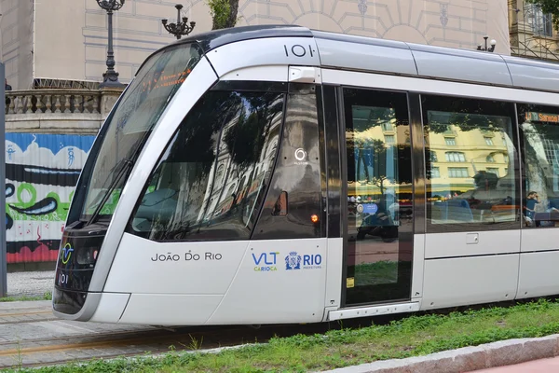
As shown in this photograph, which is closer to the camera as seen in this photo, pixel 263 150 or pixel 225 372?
pixel 225 372

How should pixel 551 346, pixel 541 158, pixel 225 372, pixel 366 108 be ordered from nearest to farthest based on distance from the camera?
1. pixel 225 372
2. pixel 551 346
3. pixel 366 108
4. pixel 541 158

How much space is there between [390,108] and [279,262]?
2.22 metres

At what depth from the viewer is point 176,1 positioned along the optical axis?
25.9 metres

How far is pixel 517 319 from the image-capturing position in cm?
788

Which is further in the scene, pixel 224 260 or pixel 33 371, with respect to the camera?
pixel 224 260

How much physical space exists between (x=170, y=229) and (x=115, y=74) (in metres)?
15.0

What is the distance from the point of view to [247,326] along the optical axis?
29.9ft

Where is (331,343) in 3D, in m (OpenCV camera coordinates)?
(0.46, 1.38, 6.96)

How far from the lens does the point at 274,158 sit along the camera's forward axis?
25.4 feet

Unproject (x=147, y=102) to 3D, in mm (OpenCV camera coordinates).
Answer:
(-1319, -844, 7914)

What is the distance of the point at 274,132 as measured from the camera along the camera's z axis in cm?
779

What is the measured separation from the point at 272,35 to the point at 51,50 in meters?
17.3

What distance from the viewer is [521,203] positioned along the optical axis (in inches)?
382

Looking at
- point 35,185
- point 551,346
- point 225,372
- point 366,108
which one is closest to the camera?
point 225,372

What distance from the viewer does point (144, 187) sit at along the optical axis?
7230 mm

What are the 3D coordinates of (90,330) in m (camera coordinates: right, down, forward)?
(-2.07, 1.58, 8.66)

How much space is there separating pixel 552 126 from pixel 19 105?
48.2ft

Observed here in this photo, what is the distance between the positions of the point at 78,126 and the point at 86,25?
5.09m

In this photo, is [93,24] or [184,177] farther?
[93,24]

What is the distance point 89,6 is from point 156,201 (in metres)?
18.6

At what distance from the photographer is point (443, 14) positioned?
30953mm

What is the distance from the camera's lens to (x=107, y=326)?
895cm
